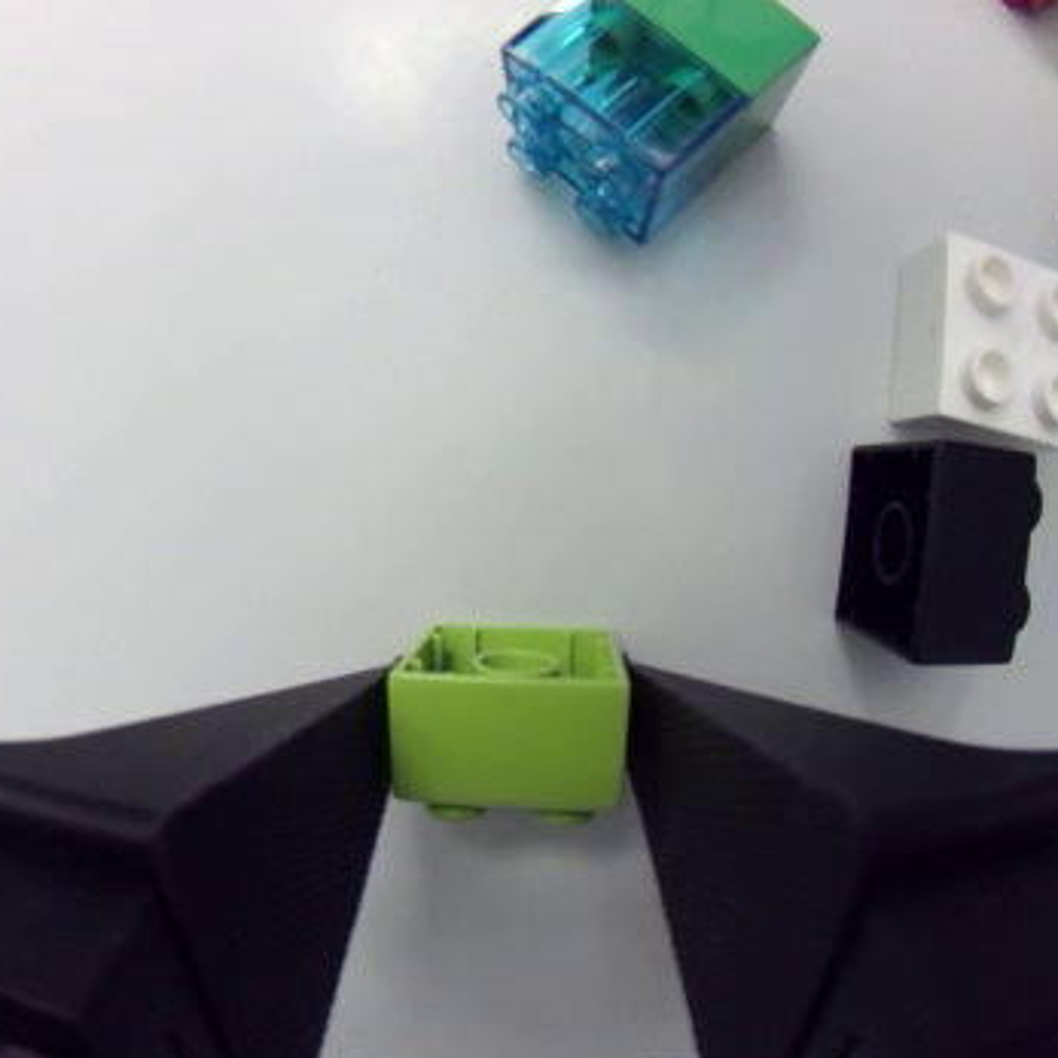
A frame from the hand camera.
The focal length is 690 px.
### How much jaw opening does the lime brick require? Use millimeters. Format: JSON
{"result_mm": 31}

